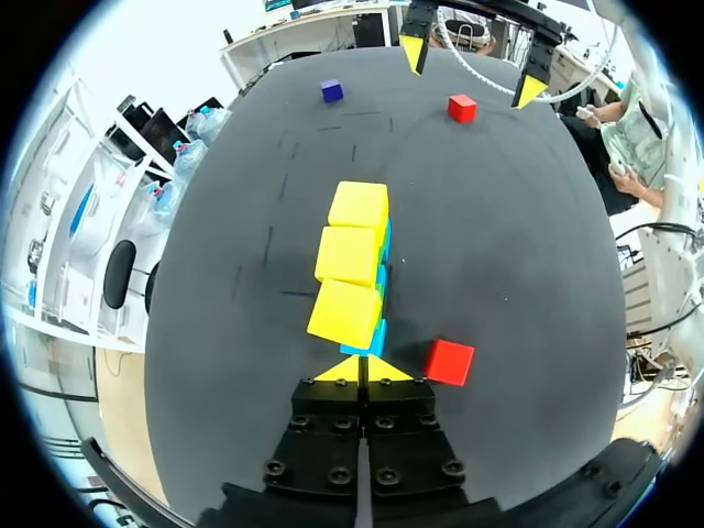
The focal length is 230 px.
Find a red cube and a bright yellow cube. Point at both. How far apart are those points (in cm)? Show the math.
Red cube: pixel (451, 358), depth ≈ 15.3 cm
Bright yellow cube: pixel (348, 252), depth ≈ 12.4 cm
Gap across the image ≈ 10.5 cm
Depth gap = 15.3 - 12.4 = 2.9 cm
Distance = √(gap across the image² + depth gap²) = √(10.5² + 2.9²) = 10.9 cm
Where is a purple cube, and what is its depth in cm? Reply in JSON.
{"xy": [331, 88], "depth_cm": 28.8}
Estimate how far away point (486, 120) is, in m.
0.259
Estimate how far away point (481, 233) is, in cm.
20.8
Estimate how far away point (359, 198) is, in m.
0.133
